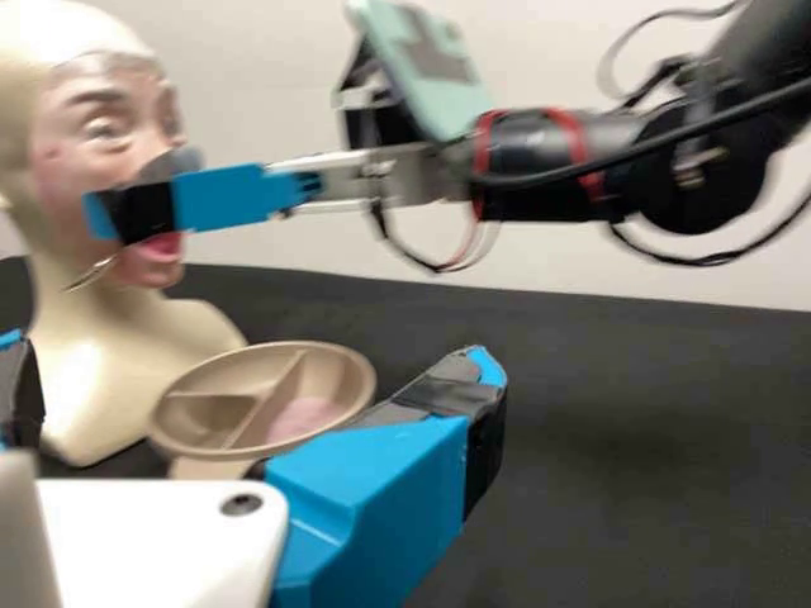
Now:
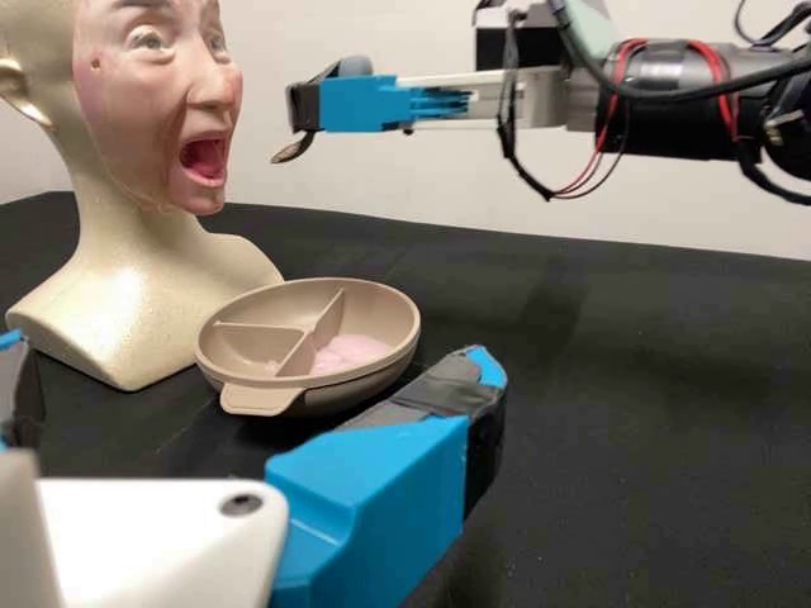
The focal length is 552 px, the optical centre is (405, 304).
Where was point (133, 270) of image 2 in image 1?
[91, 344]
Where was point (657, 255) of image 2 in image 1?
[601, 307]
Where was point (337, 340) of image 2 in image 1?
[294, 405]
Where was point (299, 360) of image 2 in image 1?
[255, 429]
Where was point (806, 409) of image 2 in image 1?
[736, 457]
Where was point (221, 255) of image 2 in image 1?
[179, 323]
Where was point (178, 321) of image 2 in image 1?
[134, 392]
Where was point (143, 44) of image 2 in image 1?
[99, 136]
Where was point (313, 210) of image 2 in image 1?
[276, 270]
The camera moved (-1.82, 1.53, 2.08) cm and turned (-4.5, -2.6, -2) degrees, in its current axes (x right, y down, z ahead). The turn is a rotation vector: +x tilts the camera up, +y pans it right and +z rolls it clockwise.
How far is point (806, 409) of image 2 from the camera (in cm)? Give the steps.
Same point in image 1: (736, 457)
Lens distortion: small
Corrected for the turn = (736, 457) rotated by (4.5, 2.6, 2) degrees = (759, 427)
Shift in x = 759 - 806 = -47 px
Pixels from centre = 759 - 405 = 354 px
Depth = (focal length * move right - pixels from centre * move ahead) / shift = (552 * (-1.82) - 354 * 2.08) / (-47) = (-1004.64 - 736.32) / (-47) = -1740.96 / (-47) = 37.0 cm
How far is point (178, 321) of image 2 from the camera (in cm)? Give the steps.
Same point in image 1: (134, 392)
Lens distortion: small
Corrected for the turn = (134, 392) rotated by (4.5, 2.6, 2) degrees = (165, 338)
Shift in y = 338 - 321 = 17 px
Pixels from centre = 338 - 304 = 34 px
Depth = (focal length * move down - pixels from centre * move ahead) / shift = (552 * 1.53 - 34 * 2.08) / 17 = (844.56 - 70.72) / 17 = 773.84 / 17 = 45.5 cm
